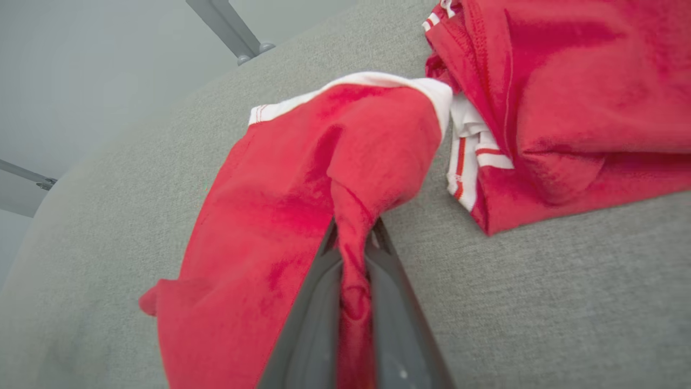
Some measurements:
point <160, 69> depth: 65.6 centimeters.
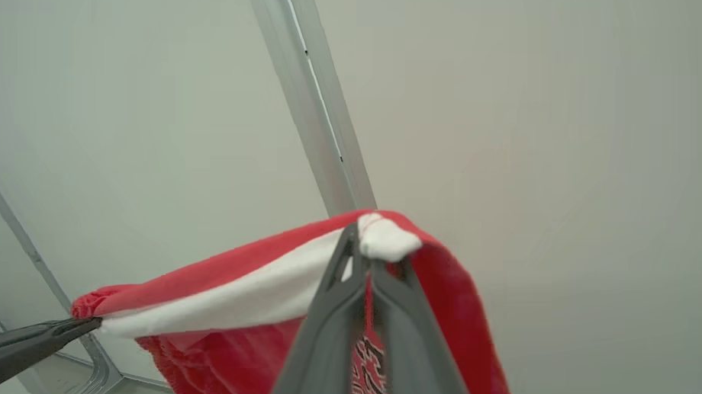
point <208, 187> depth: 60.8 centimeters.
